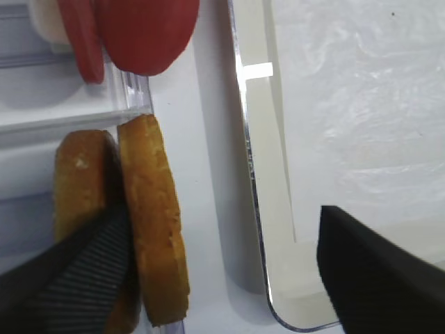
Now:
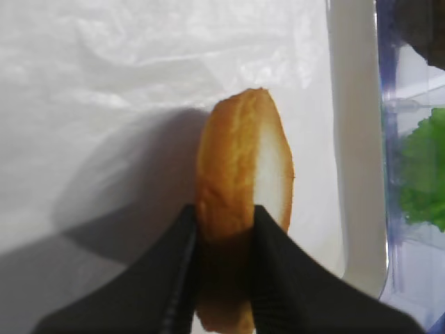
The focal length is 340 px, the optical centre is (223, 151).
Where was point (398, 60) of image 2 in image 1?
out of view
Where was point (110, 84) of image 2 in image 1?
[365, 66]
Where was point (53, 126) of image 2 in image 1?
[338, 87]
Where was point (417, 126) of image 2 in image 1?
out of view
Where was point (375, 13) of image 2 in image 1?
out of view
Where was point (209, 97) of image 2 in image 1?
[420, 77]
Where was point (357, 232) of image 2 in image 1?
out of view
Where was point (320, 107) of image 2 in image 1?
out of view
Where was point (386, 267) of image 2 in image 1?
out of view
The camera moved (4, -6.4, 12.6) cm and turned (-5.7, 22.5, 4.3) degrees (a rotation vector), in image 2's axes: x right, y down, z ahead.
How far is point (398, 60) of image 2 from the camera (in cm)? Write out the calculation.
In image 1: out of view, so can't triangulate
Estimated depth ≈ 25.2 cm
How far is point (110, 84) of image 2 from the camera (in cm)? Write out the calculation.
In image 1: (365, 66)
Lens distortion: small
With the camera's turn undone = (365, 66) rotated by (5.7, -22.5, -4.3) degrees = (218, 31)
Shift in x = 218 - 110 = 108 px
Pixels from centre = 218 - 223 = -5 px
Depth = (focal length × move right - pixels from centre × move ahead) / shift = (340 × 4 - (-5) × 12.6) / 108 = (1360 - (-63)) / 108 = 1423 / 108 = 13.2 cm
